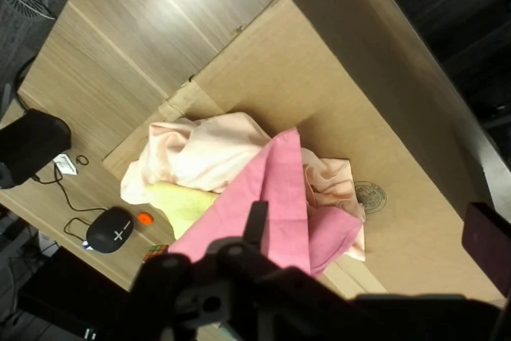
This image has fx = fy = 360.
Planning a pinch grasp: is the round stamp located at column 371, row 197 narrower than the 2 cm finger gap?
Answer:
No
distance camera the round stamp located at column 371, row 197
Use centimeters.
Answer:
It's about 42.7 cm away.
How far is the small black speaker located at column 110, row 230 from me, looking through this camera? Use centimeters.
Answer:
Close to 94.8 cm.
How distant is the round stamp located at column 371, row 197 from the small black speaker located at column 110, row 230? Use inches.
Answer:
Roughly 31.1 in in a straight line.
